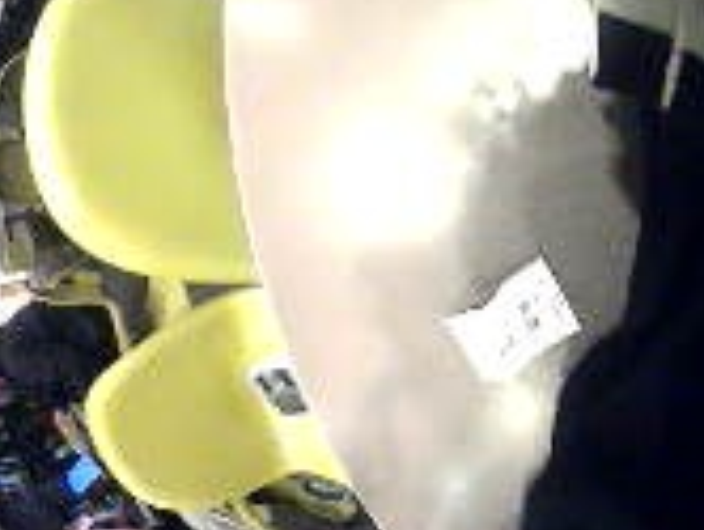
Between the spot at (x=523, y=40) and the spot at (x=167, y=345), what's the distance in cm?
63.2 cm
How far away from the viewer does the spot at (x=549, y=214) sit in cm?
11.6 cm
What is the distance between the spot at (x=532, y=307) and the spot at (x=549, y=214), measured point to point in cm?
3.8 cm
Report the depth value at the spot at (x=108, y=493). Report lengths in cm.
120.4 cm
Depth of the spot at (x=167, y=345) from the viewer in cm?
51.8 cm
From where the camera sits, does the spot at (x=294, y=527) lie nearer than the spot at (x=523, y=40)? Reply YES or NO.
NO
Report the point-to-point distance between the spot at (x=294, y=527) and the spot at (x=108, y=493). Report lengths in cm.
110.8 cm
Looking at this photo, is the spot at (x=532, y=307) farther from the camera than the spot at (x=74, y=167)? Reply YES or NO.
NO
